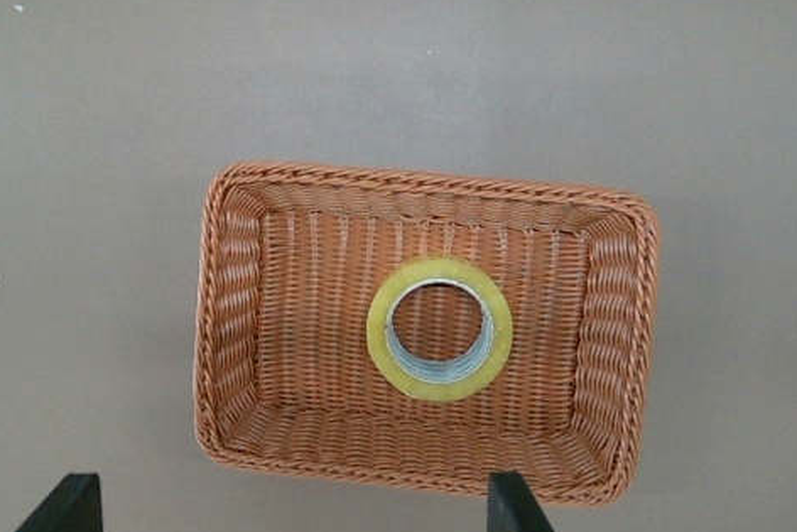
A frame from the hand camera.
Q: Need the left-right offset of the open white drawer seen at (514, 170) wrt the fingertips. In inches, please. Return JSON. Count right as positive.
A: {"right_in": null}
Q: Which direction and how far sideways to align the fingertips with the tape seen at (377, 335) (inches)? Return JSON. Positive means right.
A: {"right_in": 1.6}
